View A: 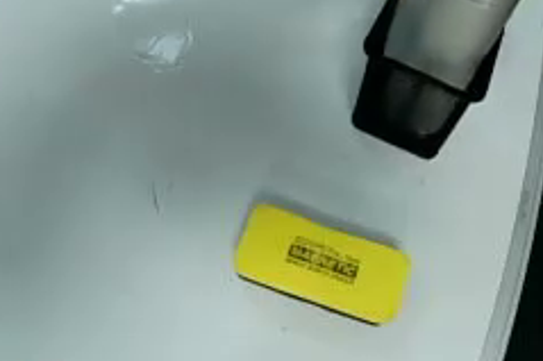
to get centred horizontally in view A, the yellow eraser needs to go left.
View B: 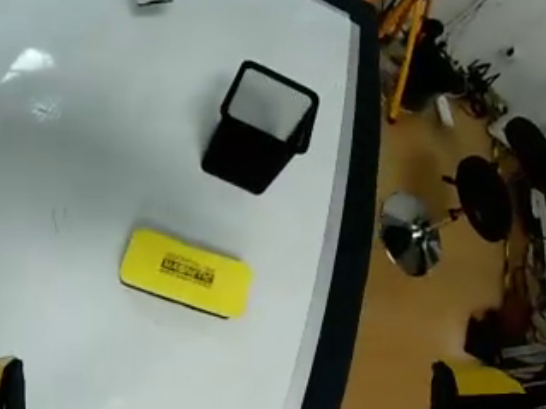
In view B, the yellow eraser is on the left.
